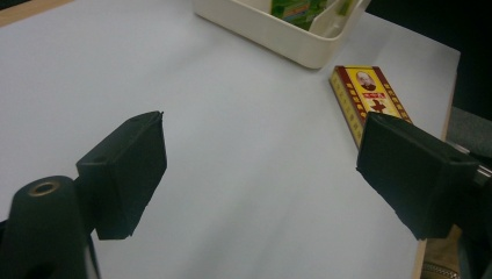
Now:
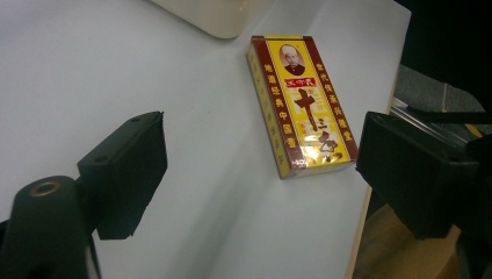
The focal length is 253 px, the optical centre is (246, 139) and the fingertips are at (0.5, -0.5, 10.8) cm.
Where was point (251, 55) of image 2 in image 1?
[334, 78]
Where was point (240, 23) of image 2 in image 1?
[326, 58]
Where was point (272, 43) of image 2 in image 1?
[350, 70]
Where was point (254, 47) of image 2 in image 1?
[337, 72]
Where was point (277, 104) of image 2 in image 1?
[359, 107]
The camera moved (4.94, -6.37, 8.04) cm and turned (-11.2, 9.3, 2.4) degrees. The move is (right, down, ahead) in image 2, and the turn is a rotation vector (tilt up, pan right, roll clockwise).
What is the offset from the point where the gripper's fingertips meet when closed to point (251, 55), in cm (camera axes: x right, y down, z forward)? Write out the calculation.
In image 1: (334, 78)
Lens distortion: small
Corrected for the turn = (334, 78) rotated by (11.2, -9.3, -2.4) degrees = (291, 23)
Disparity in x = 291 - 251 = 40 px
Pixels from centre = 291 - 246 = 45 px
Depth = (focal length · move right - pixels from centre · move ahead) / disparity = (253 · 4.94 - 45 · 8.04) / 40 = (1249.82 - 361.8) / 40 = 888.02 / 40 = 22.2 cm
Right of the camera = (x - centre x) · depth / focal length = (251 - 246) · 22.2 / 253 = 0.4 cm
Down from the camera = (y - centre y) · depth / focal length = (55 - 139) · 22.2 / 253 = -7.4 cm
Offset = (right, down, depth) - fingertips = (0.4, -7.4, 22.2) - (0.5, -0.5, 10.8) = (-0.1, -6.9, 11.4) cm
Between the fingers? no
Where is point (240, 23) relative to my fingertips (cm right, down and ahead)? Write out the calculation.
In image 1: (326, 58)
Lens distortion: small
Corrected for the turn = (326, 58) rotated by (11.2, -9.3, -2.4) degrees = (283, 1)
Disparity in x = 283 - 240 = 43 px
Pixels from centre = 283 - 246 = 37 px
Depth = (focal length · move right - pixels from centre · move ahead) / disparity = (253 · 4.94 - 37 · 8.04) / 43 = (1249.82 - 297.48) / 43 = 952.34 / 43 = 22.1 cm
Right of the camera = (x - centre x) · depth / focal length = (240 - 246) · 22.1 / 253 = -0.5 cm
Down from the camera = (y - centre y) · depth / focal length = (23 - 139) · 22.1 / 253 = -10.1 cm
Offset = (right, down, depth) - fingertips = (-0.5, -10.1, 22.1) - (0.5, -0.5, 10.8) = (-1.0, -9.6, 11.3) cm
Between the fingers? no
